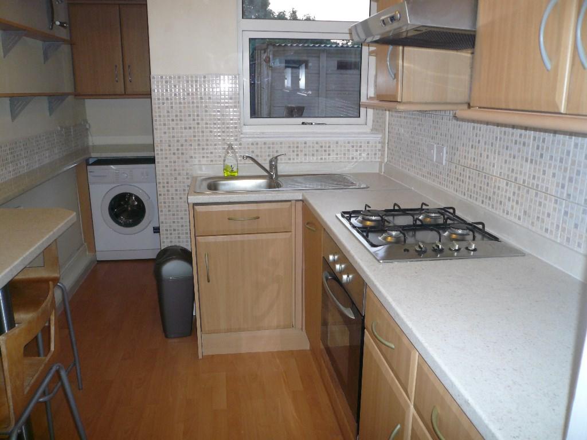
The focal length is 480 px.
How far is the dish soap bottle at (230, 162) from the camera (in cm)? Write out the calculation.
Opposite edges: (229, 143), (230, 176)
Real size ≈ 19.7 cm
Apparent size = √((230 - 229)² + (176 - 143)²) = 33 px
Depth = focal length · real size / apparent size = 480 · 19.7 / 33 = 286.5 cm
